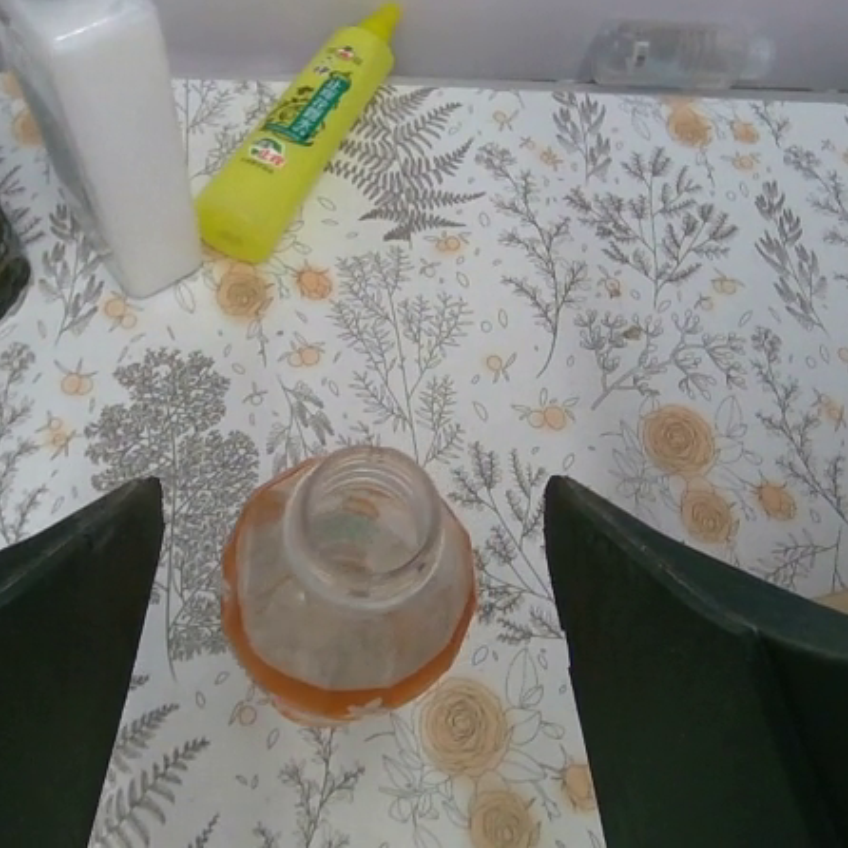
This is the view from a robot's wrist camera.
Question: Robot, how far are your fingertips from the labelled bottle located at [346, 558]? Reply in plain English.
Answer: That's about 0.018 metres.

